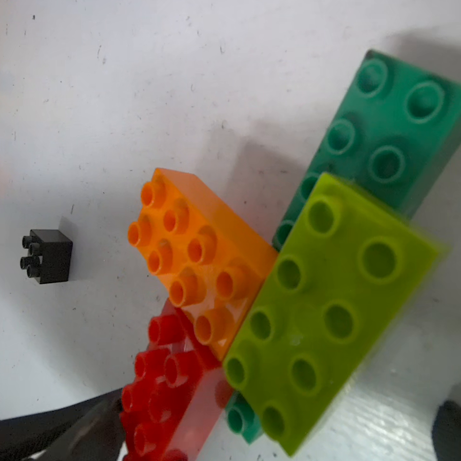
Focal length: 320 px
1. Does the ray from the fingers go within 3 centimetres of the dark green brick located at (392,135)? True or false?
False.
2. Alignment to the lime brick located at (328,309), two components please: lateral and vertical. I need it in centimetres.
That's 1.2 centimetres right and 3.9 centimetres up.
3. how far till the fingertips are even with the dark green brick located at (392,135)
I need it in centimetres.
2.5 centimetres in the pointing direction.
